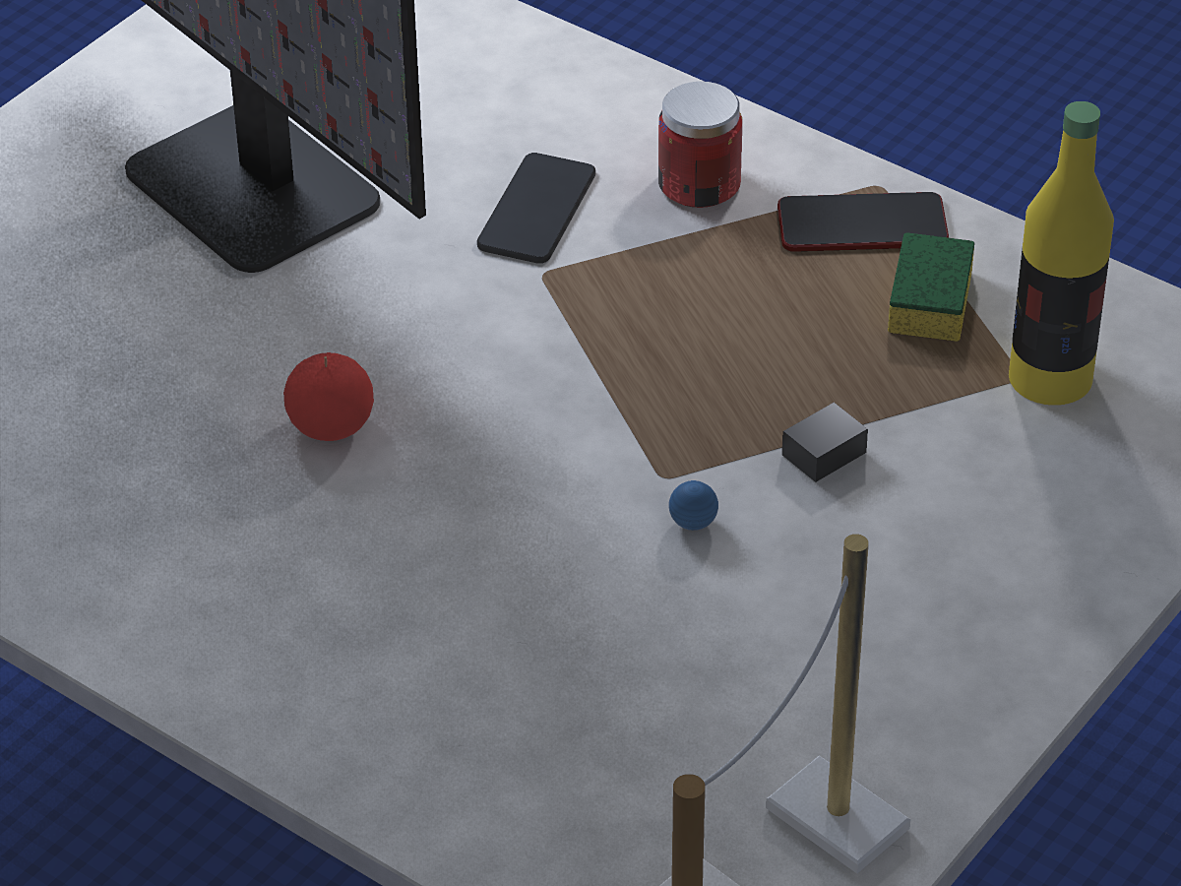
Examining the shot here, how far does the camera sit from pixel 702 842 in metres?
2.388

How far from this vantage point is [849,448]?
112.38 inches

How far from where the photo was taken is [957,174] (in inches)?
167.62

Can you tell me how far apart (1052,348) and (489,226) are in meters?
0.564

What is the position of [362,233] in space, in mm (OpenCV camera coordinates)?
(-217, -199, 3102)

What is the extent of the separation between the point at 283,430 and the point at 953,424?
0.597m

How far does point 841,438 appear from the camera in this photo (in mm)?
2847

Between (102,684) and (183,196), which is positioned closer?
(102,684)

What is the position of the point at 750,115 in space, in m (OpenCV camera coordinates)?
(0.159, -0.325, 3.230)

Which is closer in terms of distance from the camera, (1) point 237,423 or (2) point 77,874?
(1) point 237,423

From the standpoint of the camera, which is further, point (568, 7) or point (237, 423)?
point (568, 7)

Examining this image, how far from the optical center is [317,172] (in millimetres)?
3154

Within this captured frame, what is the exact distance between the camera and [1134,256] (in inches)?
162.79

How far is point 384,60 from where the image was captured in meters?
2.817

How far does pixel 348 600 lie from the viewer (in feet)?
9.028

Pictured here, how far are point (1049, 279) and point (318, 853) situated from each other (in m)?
1.087

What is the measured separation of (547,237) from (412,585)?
46.2 cm
